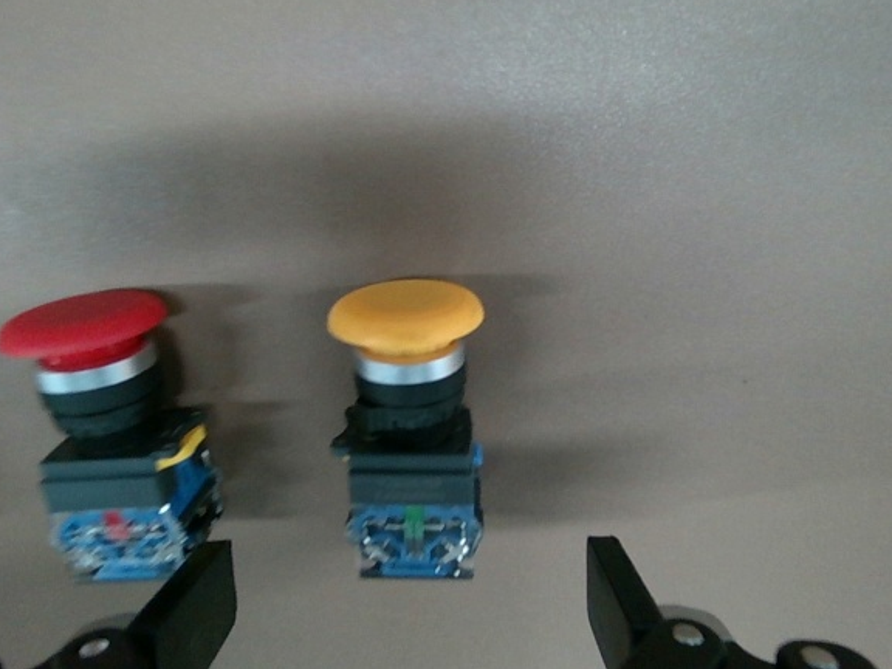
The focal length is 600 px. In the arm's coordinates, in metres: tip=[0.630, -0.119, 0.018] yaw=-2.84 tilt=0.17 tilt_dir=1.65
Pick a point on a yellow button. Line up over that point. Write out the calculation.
Yellow button: at (406, 437)
Spot straight below the gripper: (410, 545)
Gap right in the picture ≈ 0.001 m
Gap up in the picture ≈ 0.033 m
Picture right, in the arm's axes = (cos(yaw), sin(yaw)) = (cos(-2.84), sin(-2.84)) = (-0.955, -0.297)
Picture up, in the arm's axes = (-sin(yaw), cos(yaw)) = (0.297, -0.955)
Move = gap right × picture right + gap up × picture up = 0.001 × (-0.955, -0.297) + 0.033 × (0.297, -0.955) = (0.009, -0.032) m
New position = tip + move = (0.630, -0.119) + (0.009, -0.032) = (0.639, -0.151) m
Length of the move = √(0.009² + (-0.032)²) = 0.033 m
Lined up before moving (within 0.02 m)? 0.033 ≥ 0.02, so no
